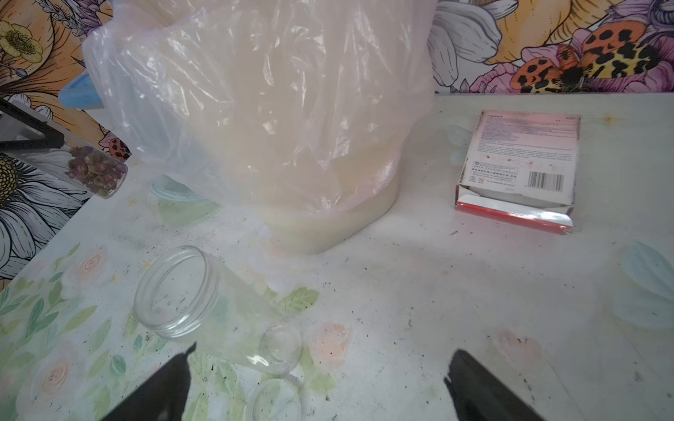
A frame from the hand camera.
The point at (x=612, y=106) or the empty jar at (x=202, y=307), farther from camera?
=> point at (x=612, y=106)
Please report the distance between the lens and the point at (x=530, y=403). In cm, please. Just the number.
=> 23
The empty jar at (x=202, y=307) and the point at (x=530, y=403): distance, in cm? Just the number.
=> 27
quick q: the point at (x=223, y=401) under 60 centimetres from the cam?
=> yes
